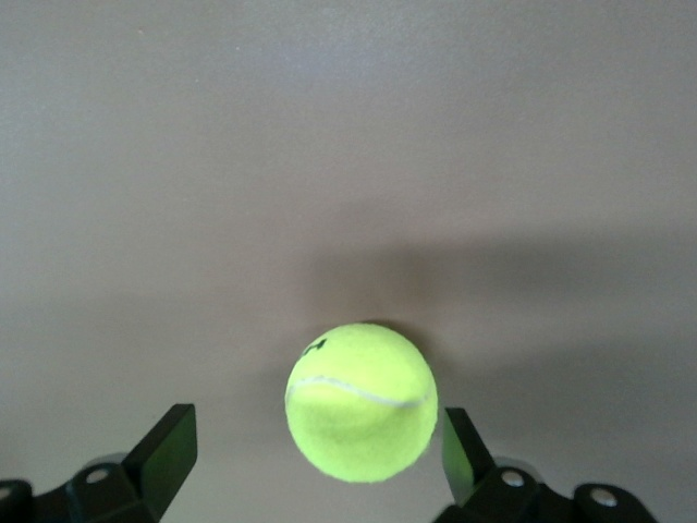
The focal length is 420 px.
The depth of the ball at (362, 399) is 0.139 m.
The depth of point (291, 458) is 0.243 m.
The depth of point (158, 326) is 0.234 m.
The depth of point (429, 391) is 0.152 m.
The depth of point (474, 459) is 0.115 m.
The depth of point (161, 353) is 0.238 m.
